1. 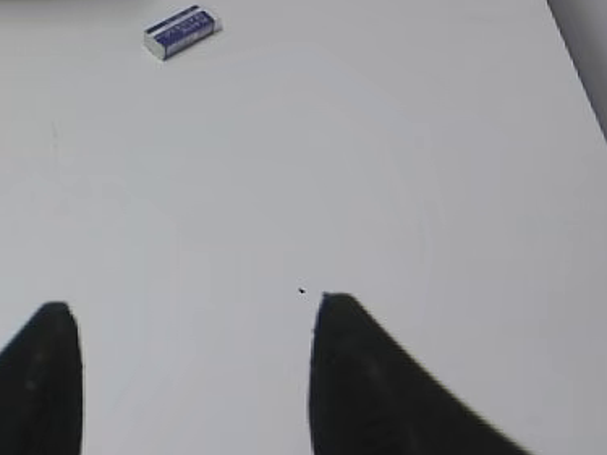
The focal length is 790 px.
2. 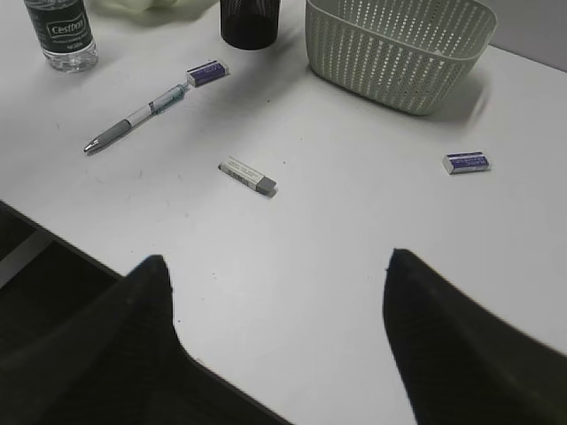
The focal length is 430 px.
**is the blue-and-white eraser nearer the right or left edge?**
right

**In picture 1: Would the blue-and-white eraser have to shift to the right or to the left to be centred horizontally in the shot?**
right

